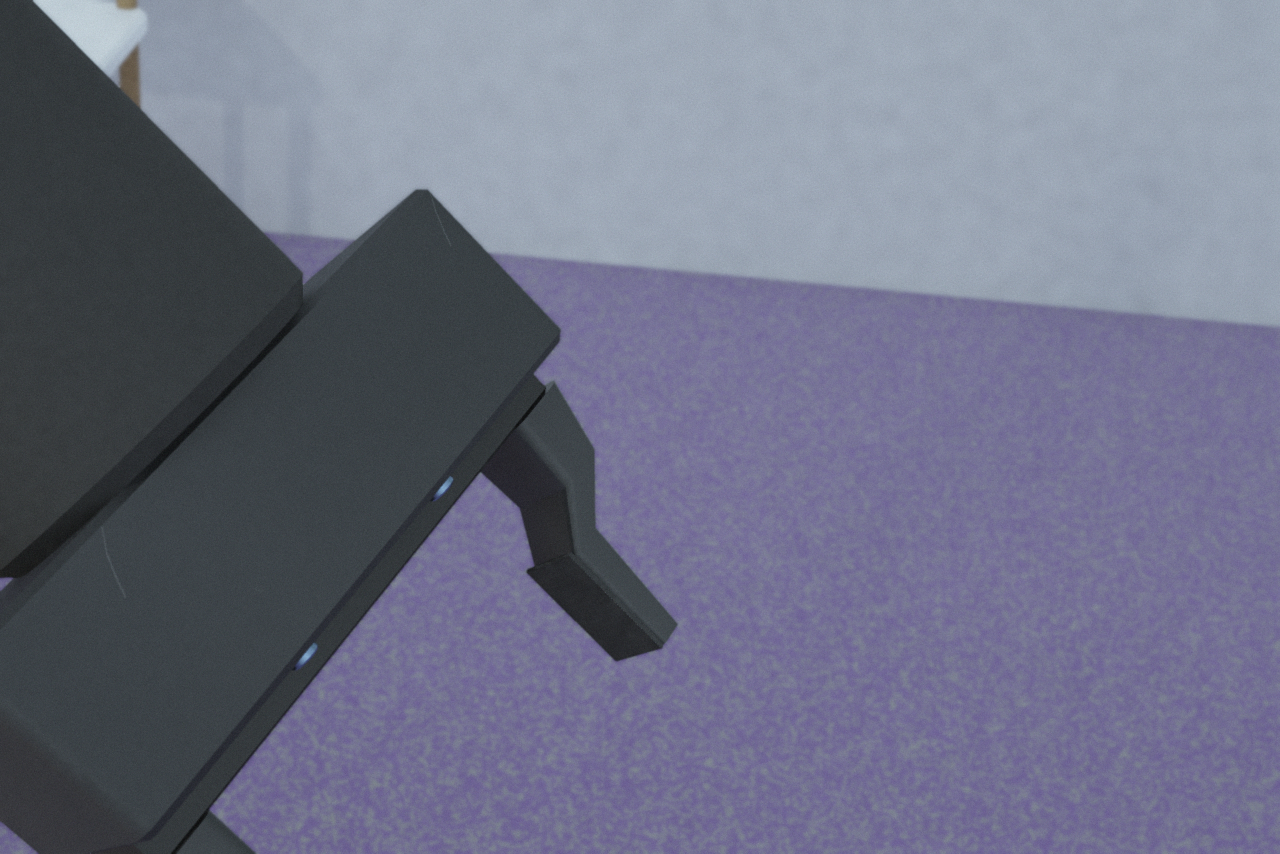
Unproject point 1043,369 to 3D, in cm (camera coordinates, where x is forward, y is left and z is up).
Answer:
(263.0, -64.3, 9.2)

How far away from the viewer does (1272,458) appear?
2.45 metres

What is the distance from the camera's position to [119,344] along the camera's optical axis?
211 mm

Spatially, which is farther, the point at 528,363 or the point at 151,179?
the point at 528,363

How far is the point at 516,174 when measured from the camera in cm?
271.3

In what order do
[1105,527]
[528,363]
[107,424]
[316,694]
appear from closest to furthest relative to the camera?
[107,424]
[528,363]
[316,694]
[1105,527]

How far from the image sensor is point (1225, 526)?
7.420 ft

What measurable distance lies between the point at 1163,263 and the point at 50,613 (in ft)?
9.22

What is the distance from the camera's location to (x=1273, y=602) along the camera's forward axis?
6.913 feet

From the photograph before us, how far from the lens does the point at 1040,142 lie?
2710mm

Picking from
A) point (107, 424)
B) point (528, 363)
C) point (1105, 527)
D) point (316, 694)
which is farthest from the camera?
point (1105, 527)

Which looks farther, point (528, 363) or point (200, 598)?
point (528, 363)

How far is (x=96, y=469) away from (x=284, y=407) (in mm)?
29

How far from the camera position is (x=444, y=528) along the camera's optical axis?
2.04m

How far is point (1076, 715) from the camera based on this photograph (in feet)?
6.09

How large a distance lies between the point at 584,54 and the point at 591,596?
2.42 metres

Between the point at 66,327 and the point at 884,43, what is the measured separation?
252.8cm

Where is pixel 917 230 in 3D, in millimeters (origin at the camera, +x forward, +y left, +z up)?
(2782, -468, 331)

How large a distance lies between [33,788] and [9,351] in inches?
2.22

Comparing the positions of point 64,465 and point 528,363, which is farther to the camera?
point 528,363

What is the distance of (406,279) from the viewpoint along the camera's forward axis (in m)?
0.25

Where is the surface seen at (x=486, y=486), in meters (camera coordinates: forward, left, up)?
(2.134, 0.199, -0.077)
